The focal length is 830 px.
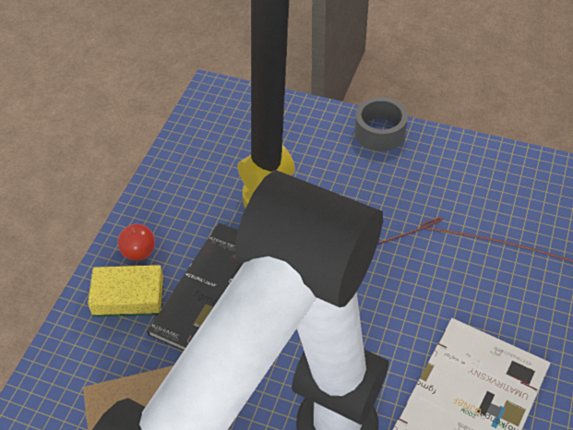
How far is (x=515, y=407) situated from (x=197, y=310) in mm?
507

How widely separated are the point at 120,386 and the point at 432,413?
457 mm

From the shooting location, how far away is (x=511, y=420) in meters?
1.23

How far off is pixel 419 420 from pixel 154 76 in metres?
1.98

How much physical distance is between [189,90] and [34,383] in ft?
2.24

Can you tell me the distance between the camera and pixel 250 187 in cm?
143.7

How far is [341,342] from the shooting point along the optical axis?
0.88m

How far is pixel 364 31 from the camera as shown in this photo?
287.6 cm

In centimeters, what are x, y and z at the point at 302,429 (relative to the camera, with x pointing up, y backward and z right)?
(-30.8, -119.8, 2.2)

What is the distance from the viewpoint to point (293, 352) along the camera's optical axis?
1314 mm

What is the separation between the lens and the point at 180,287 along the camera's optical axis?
137.5cm

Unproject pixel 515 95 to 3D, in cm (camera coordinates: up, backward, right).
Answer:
(40.0, -281.9, 76.4)

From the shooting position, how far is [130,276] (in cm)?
136.2

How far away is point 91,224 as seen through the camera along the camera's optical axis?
8.241 feet

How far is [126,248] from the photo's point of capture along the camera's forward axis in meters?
1.39

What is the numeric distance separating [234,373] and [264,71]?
617 mm

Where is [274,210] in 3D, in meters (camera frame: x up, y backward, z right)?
(0.003, -0.690, -0.010)

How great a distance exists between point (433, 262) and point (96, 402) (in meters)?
0.60
